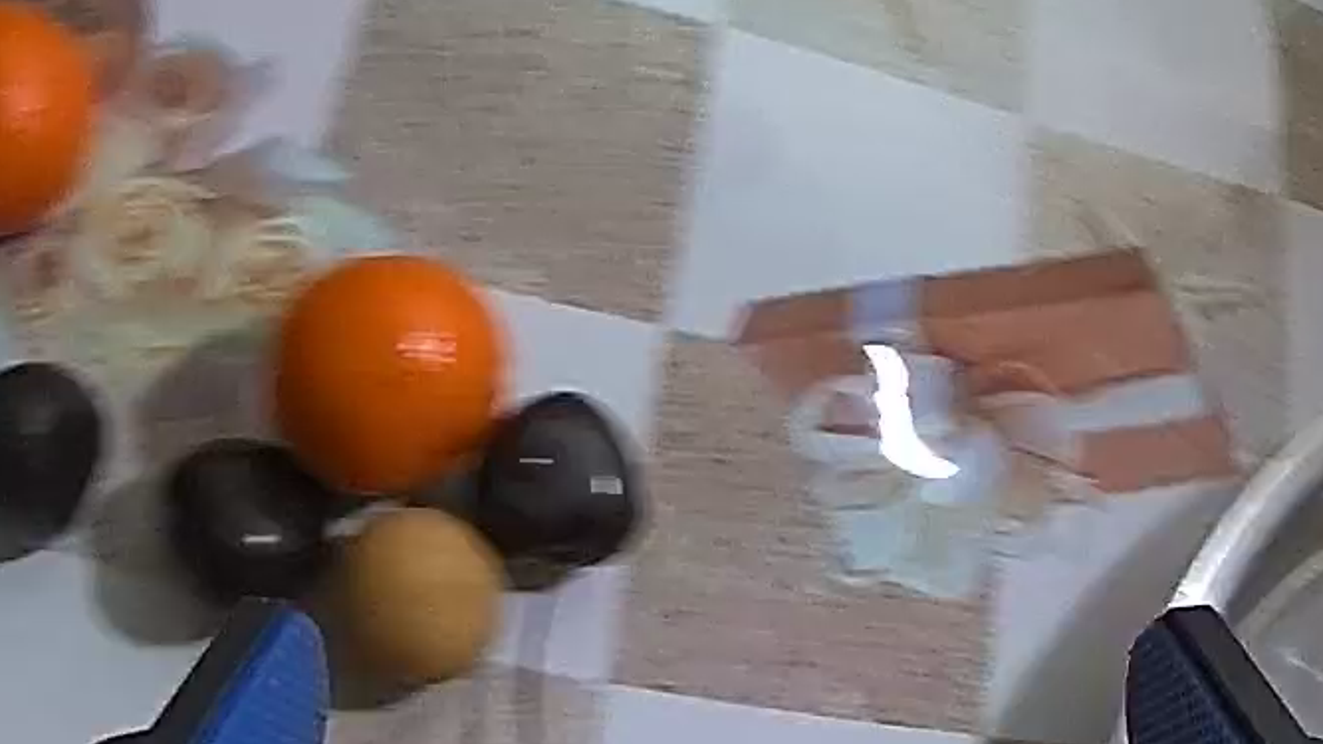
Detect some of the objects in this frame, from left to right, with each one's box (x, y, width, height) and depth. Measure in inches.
- black round fruit: [163, 438, 176, 165]; 6.4 in
- orange fruit: [274, 256, 230, 238]; 6.5 in
- brown round fruit: [323, 508, 183, 182]; 6.5 in
- black round fruit: [468, 391, 177, 178]; 7.0 in

